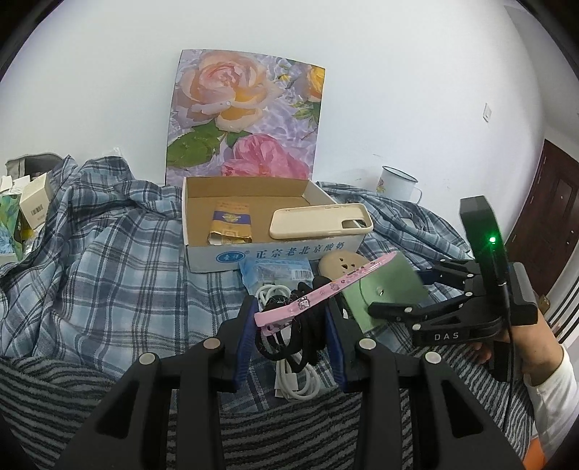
How do point x=108, y=222 and point x=129, y=124 compare, which is closer to the camera?
a: point x=129, y=124 b: point x=108, y=222
b: point x=108, y=222
How far does the camera sit from point x=429, y=264?
a: 35 cm b: 21 cm c: 12 cm
a: 35 cm
Measure point x=303, y=134 to point x=277, y=430, straight line.
a: 28 cm b: 46 cm c: 75 cm d: 123 cm
b: 46 cm
Compare point x=159, y=140 with point x=447, y=126: which one is closer to the camera?
a: point x=159, y=140 b: point x=447, y=126
a: point x=159, y=140
What's the camera's distance to point x=277, y=430?
a: 29 cm b: 10 cm c: 17 cm
b: 10 cm
Please tell me the depth of point x=303, y=134 as seen from the camera.
a: 79 cm b: 41 cm c: 297 cm d: 153 cm
b: 41 cm
